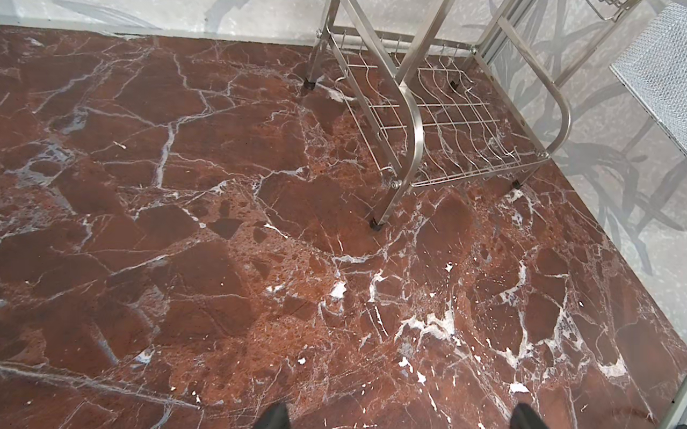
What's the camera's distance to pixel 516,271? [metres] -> 0.50 m
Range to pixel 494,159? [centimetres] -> 62 cm
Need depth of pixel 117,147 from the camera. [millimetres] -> 405 mm
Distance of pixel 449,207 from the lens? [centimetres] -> 52 cm
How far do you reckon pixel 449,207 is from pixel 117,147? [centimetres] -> 40 cm
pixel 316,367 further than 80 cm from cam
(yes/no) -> No
